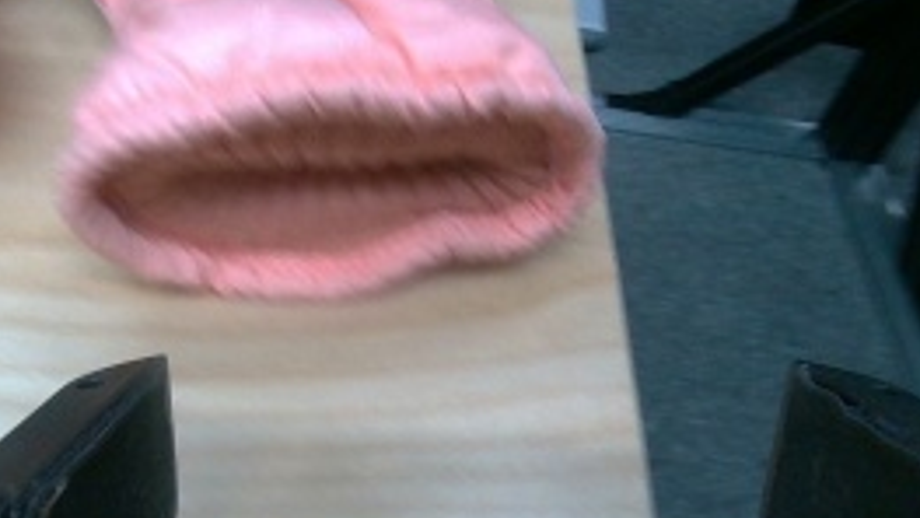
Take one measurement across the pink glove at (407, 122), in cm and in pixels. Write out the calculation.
Real size ≈ 8.9 cm
Opposite edges: (78, 122), (596, 122)
Apparent size = 596 - 78 = 518 px
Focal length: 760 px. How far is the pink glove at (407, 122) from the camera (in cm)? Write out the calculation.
Distance = focal length · real size / apparent size = 760 · 8.9 / 518 = 13.1 cm
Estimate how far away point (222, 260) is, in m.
0.152
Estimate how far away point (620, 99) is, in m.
1.192
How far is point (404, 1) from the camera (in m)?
0.136
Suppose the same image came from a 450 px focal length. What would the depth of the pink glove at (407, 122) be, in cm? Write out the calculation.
Distance = focal length · real size / apparent size = 450 · 8.9 / 518 = 7.7 cm
